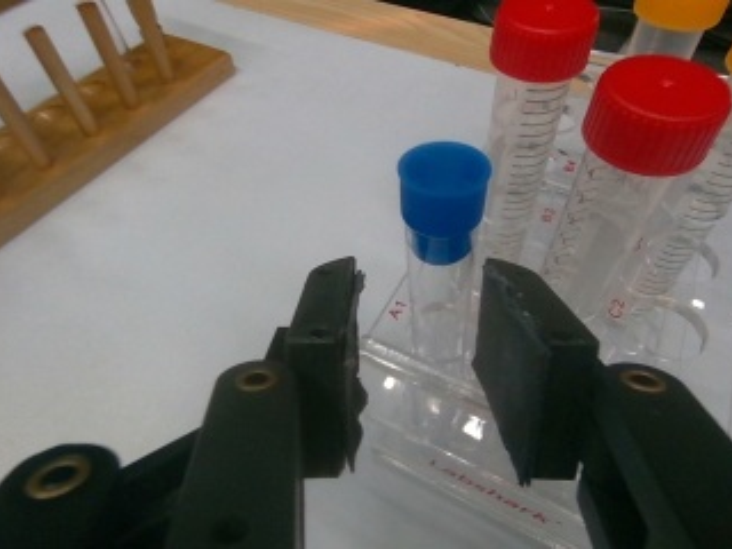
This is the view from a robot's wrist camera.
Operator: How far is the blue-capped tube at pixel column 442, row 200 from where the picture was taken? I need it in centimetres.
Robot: It's roughly 8.4 cm from the lens.
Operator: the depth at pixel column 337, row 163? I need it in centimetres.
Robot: Estimated at 27.1 cm.
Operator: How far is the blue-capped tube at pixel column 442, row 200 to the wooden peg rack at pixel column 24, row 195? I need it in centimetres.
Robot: Best guess: 24.8 cm.
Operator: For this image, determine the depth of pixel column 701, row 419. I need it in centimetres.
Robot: About 6.1 cm.
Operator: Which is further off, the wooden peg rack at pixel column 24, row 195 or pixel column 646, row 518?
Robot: It's the wooden peg rack at pixel column 24, row 195.
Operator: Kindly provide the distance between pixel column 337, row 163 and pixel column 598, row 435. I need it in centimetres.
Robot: Estimated: 22.3 cm.
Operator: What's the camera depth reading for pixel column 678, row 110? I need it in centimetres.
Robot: I'd say 7.6 cm.
